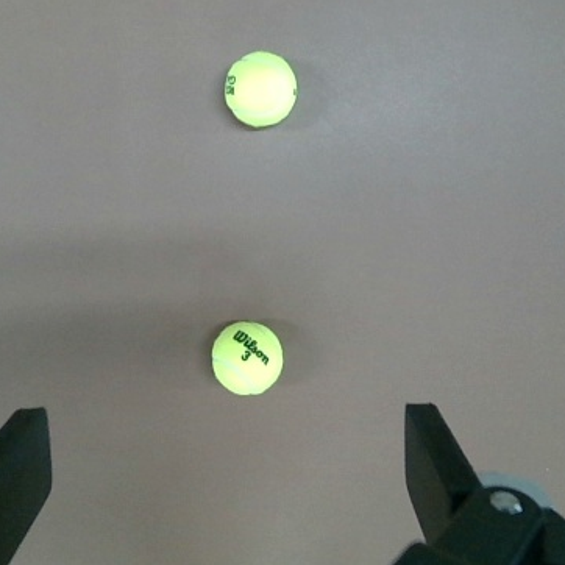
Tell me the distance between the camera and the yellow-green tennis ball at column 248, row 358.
Approximately 54.7 cm

